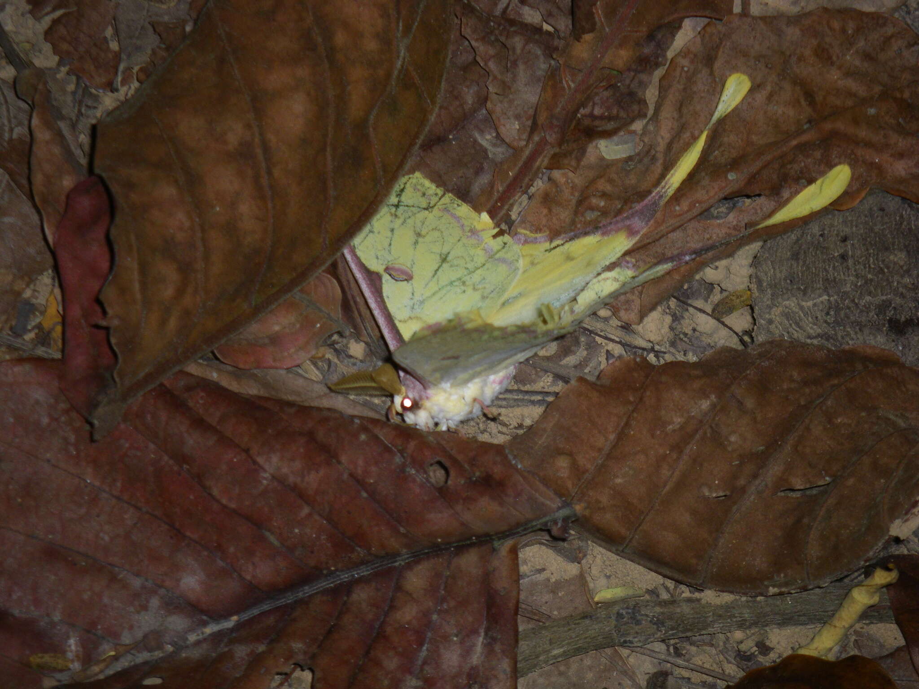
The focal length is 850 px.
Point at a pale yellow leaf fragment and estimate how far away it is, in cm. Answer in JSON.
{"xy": [849, 612], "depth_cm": 20.9}
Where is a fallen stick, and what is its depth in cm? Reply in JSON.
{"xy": [677, 622], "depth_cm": 21.0}
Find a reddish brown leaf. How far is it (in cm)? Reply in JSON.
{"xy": [84, 293], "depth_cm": 17.3}
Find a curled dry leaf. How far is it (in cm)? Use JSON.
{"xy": [281, 387], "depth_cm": 19.4}
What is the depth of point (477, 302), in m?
0.19
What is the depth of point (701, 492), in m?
0.20
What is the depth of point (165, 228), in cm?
15.5
